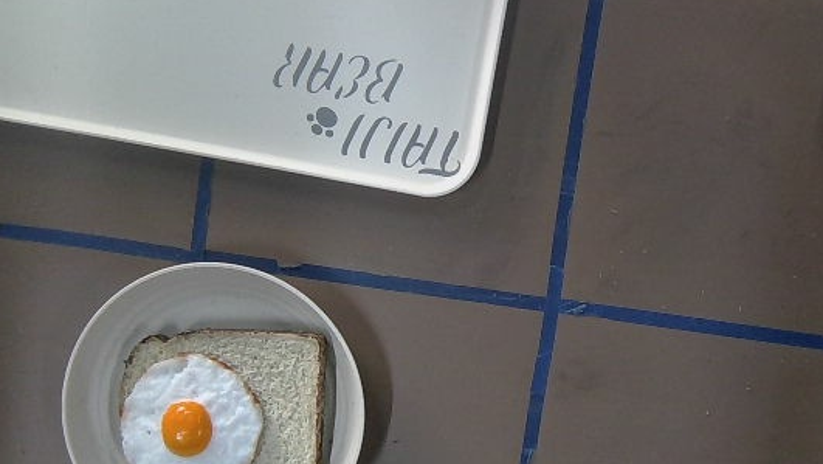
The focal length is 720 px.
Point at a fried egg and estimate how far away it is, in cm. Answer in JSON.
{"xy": [192, 418], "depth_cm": 46.3}
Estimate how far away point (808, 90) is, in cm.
48.0
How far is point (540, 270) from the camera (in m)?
0.489
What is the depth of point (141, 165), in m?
0.484
